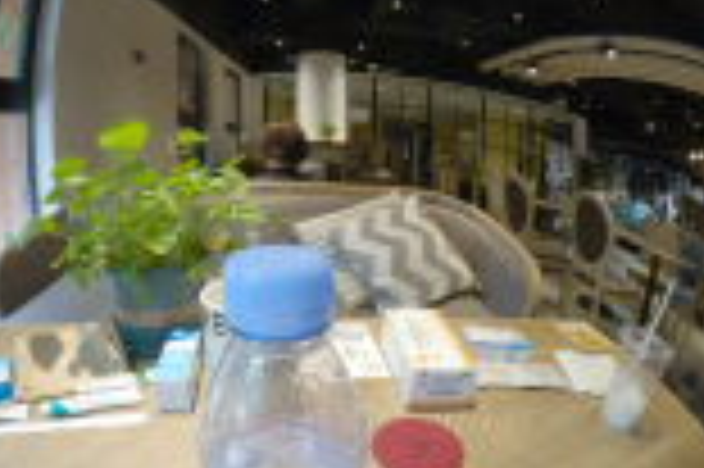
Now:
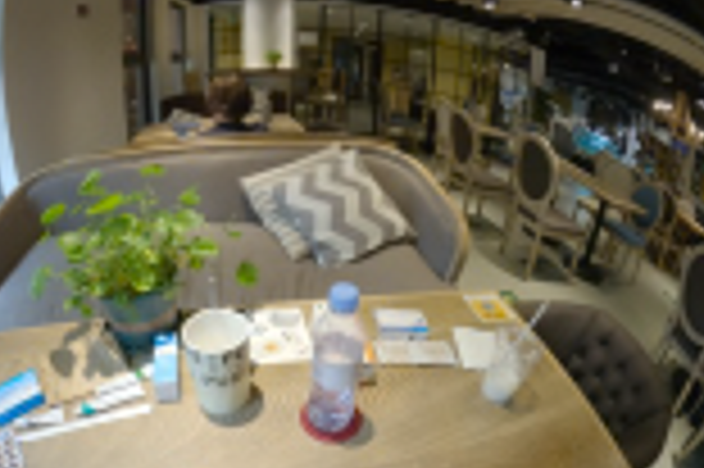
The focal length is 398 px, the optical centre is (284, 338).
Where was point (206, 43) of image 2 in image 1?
[261, 115]
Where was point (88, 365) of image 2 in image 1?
[77, 359]
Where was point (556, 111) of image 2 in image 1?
[598, 186]
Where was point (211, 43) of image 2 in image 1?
[265, 116]
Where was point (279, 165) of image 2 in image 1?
[335, 211]
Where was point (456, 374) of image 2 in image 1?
[570, 399]
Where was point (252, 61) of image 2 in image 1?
[305, 135]
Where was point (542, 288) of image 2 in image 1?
hidden
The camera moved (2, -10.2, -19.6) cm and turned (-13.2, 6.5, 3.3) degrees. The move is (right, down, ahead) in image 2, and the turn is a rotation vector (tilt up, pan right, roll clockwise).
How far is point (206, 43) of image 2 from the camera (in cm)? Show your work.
Match in image 1: (261, 115)
Lens distortion: too large to triangulate
Depth: about 469.1 cm
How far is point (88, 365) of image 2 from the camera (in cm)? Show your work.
Match in image 1: (77, 359)
Lens distortion: too large to triangulate
Depth: about 60.8 cm
